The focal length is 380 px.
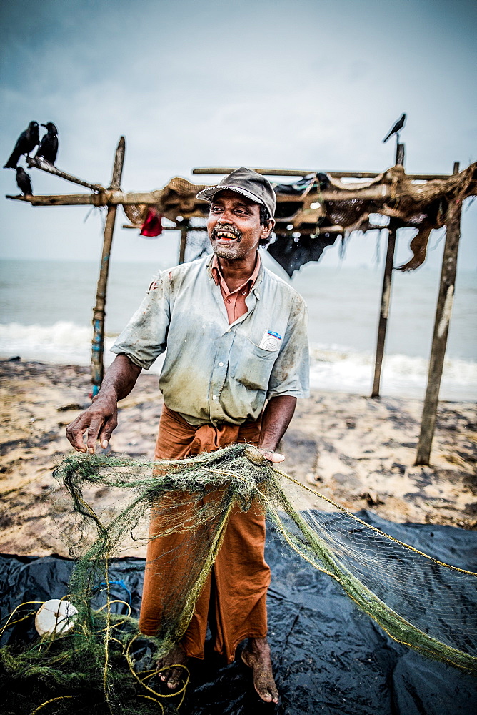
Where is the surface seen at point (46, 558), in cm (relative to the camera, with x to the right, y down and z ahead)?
(-138, 145, 271)

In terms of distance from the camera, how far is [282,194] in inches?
182

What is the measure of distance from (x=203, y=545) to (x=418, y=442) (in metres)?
4.18

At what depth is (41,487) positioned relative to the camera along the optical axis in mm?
3701

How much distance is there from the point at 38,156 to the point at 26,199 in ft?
3.27

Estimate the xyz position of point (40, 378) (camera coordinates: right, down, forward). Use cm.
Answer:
(-407, 43, 771)

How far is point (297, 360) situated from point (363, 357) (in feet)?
41.9

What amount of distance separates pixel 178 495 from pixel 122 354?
77cm

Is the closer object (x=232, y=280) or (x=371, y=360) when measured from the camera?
(x=232, y=280)

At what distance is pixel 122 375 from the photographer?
6.33 feet

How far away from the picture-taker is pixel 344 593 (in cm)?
269

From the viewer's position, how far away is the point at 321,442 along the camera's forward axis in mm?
5332

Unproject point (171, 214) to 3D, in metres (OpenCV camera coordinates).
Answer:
(-0.92, -1.93, 5.11)

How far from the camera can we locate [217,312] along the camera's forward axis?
1.98 metres

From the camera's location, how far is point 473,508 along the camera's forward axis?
148 inches

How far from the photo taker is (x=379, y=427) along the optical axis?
5992 millimetres

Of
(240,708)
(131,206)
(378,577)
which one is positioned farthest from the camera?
(131,206)

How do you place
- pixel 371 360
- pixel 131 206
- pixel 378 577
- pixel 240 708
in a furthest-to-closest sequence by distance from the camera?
pixel 371 360 → pixel 131 206 → pixel 378 577 → pixel 240 708

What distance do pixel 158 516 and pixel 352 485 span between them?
2.94 m

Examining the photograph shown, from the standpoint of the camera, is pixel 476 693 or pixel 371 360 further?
pixel 371 360

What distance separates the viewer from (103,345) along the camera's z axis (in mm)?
5984

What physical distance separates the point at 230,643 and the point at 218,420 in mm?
1257

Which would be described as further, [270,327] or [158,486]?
[270,327]
